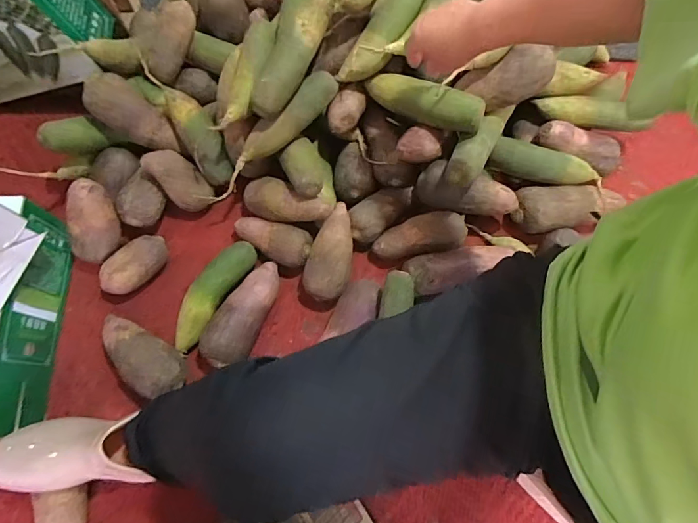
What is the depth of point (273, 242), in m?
0.686
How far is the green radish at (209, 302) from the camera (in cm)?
68.3
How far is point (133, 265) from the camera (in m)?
0.667
